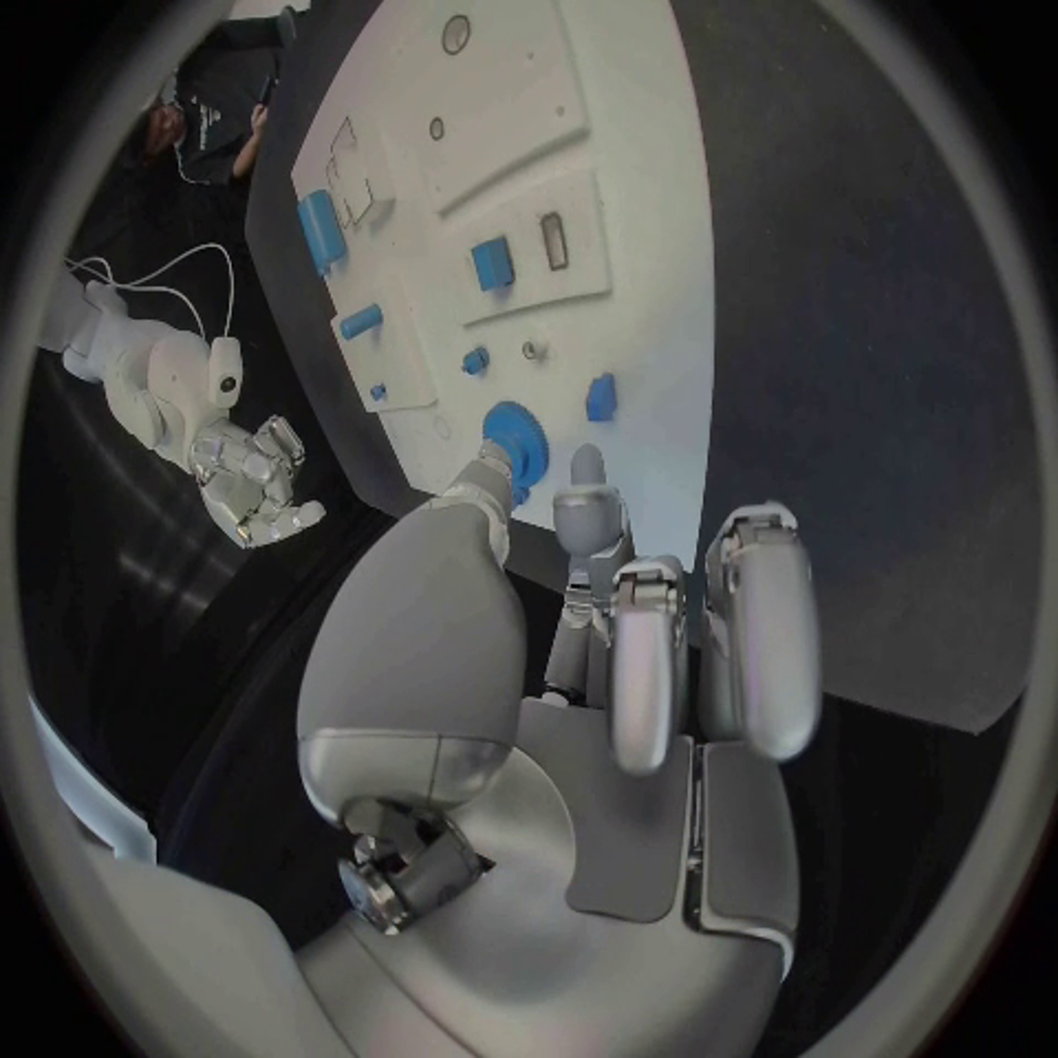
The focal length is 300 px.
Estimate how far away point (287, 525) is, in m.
0.231
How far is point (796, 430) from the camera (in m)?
0.120
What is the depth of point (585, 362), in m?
0.173
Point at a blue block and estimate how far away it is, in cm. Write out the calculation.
Pixel: (490, 258)
Edge pixels: (487, 242), (499, 287)
Size in the image = √((499 − 487)² + (287 − 242)²) = 47 px
Real size ≈ 2.2 cm
Depth = focal length × real size ÷ size in the image = 300 × 2.2 ÷ 47 = 14.0 cm
